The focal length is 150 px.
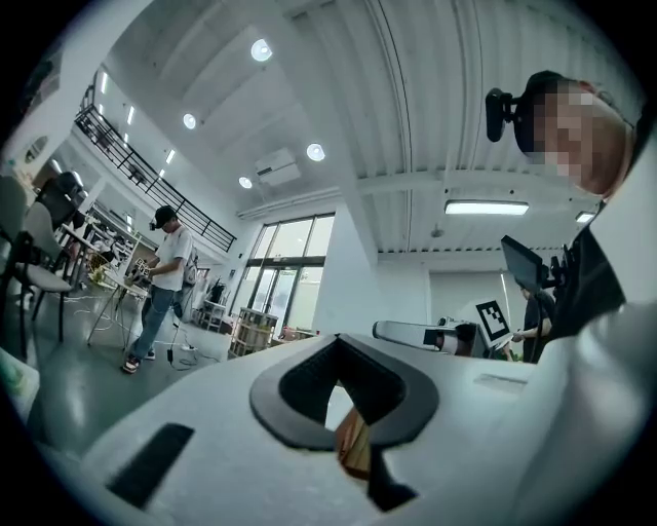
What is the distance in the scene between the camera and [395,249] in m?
3.249

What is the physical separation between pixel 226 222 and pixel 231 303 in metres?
3.594

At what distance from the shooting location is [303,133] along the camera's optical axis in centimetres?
382.4

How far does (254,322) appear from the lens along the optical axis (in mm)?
2464

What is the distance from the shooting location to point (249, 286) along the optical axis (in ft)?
16.426

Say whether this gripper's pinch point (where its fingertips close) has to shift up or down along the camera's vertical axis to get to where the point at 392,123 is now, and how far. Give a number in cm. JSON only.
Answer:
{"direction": "up", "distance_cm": 143.0}

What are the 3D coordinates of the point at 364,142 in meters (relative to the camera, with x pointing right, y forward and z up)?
(0.348, 1.482, 1.292)

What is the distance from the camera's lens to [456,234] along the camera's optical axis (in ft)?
7.762

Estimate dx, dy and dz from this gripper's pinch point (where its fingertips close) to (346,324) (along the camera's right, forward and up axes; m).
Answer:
(0.252, 2.932, -1.339)

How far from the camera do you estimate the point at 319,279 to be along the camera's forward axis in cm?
413.2

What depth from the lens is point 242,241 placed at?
6.099 meters

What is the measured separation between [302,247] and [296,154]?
10.168ft

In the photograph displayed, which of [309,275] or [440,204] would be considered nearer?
[440,204]

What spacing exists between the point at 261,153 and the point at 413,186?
17.623 feet

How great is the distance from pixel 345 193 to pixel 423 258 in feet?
7.429

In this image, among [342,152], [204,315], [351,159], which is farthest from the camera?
[204,315]

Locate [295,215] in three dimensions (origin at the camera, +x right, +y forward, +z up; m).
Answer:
(-1.502, 5.763, 1.628)

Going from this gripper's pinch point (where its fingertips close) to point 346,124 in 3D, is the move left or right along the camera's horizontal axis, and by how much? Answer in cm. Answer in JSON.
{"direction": "right", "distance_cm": 12.2}

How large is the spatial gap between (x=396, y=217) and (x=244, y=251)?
5.683m

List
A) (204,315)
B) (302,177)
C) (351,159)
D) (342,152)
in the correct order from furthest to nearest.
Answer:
(302,177) → (204,315) → (351,159) → (342,152)

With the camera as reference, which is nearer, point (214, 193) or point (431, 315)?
point (431, 315)

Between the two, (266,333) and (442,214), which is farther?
(266,333)

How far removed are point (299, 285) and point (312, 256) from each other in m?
0.934

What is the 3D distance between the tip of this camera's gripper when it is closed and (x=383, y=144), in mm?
1963

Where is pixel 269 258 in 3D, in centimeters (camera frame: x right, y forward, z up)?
(-230.1, 526.3, -4.4)

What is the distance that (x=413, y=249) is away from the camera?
10.149ft

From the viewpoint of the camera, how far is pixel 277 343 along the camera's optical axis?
257.5cm
